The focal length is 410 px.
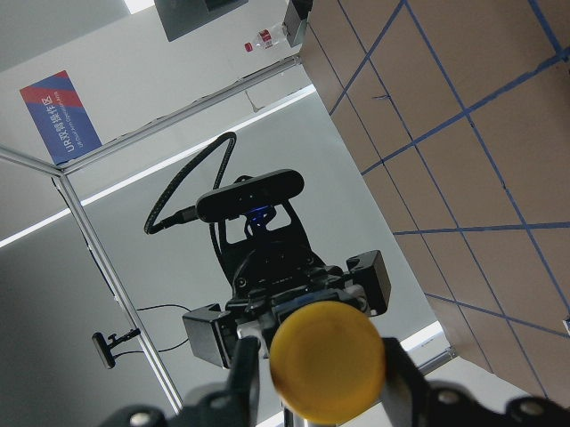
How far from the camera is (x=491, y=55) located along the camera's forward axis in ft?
2.088

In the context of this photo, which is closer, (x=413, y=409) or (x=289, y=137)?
(x=413, y=409)

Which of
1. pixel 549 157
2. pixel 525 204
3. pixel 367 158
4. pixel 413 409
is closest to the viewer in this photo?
pixel 413 409

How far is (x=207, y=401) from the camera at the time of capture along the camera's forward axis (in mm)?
111

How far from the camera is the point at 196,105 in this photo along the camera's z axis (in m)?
1.454

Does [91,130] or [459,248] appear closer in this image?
[459,248]

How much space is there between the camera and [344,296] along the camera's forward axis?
193 mm

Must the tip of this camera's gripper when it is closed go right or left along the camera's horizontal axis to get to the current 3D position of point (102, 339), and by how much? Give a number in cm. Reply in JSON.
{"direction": "left", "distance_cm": 63.2}

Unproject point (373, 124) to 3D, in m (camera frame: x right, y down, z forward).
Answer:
(0.238, -0.245, 1.176)

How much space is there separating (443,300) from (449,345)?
1.253 feet

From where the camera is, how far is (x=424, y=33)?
0.765 metres

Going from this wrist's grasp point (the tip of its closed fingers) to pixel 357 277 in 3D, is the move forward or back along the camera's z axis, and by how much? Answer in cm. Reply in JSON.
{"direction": "forward", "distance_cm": 6.6}

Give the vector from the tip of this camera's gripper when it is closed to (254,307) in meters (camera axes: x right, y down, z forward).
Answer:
(-0.030, -0.007, 0.064)

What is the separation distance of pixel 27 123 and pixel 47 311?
46.01 inches

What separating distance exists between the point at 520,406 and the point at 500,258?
35.19 inches

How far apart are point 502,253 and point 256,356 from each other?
87.2 centimetres

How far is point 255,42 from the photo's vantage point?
148.7 cm

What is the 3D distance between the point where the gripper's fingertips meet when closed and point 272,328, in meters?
0.059

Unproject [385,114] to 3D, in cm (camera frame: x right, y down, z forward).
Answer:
(24.8, -25.3, 107.7)

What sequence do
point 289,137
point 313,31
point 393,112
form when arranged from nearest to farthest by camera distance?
point 393,112 → point 313,31 → point 289,137

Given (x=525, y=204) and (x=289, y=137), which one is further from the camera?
(x=289, y=137)

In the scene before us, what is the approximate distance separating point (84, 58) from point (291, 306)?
2.857 meters

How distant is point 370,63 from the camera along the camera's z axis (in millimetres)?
1016

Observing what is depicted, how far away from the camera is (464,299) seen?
1.197 m

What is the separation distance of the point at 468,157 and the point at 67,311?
2306 mm

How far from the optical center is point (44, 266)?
7.596 feet

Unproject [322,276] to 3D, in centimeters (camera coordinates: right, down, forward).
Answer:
(1.9, 3.8, 24.1)
